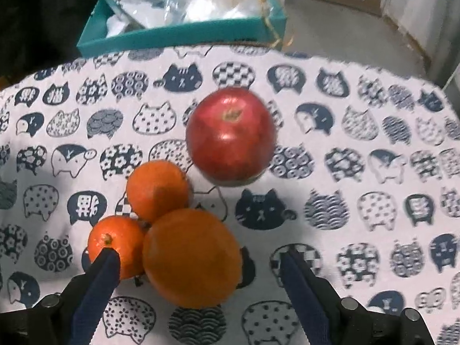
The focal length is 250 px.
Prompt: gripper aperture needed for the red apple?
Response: I'd estimate 0.06 m.

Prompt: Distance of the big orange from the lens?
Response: Around 0.12 m.

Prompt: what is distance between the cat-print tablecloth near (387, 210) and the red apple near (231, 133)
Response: Close to 0.16 m.

